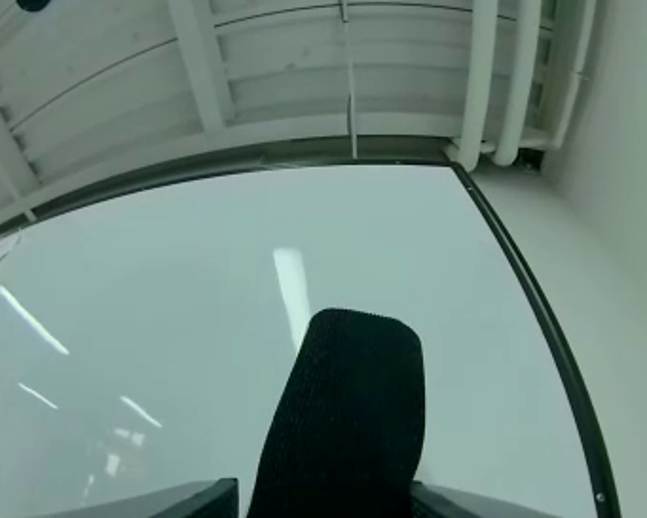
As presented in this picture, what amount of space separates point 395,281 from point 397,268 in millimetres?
19

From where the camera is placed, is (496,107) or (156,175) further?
(156,175)

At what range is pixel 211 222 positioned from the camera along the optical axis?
14.43 inches

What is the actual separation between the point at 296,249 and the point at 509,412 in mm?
236

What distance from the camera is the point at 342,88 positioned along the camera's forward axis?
143.8 centimetres

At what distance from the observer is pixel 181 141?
4.722ft

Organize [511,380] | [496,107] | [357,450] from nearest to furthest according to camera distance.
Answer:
[357,450] < [511,380] < [496,107]

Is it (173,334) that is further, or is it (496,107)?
(496,107)

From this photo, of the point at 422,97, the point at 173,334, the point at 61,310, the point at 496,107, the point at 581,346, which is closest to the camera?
the point at 173,334

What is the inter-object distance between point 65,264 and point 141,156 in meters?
1.422

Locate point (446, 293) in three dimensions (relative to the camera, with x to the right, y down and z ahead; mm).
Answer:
(105, 26, 234)

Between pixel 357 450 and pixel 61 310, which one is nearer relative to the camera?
pixel 357 450

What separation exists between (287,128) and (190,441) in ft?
4.785

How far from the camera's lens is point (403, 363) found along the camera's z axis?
0.107 m

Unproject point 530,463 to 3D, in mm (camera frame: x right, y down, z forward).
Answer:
(126, 113, 118)

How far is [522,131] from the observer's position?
1.186m

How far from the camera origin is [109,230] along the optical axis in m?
0.405

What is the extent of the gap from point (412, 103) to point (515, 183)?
2.125ft

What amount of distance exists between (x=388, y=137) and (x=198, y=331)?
1533 mm

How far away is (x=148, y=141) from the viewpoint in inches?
61.90

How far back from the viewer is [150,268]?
304mm

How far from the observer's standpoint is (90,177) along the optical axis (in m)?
1.537

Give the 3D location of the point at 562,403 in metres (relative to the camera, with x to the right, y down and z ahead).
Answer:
(0.165, 0.087, 0.144)
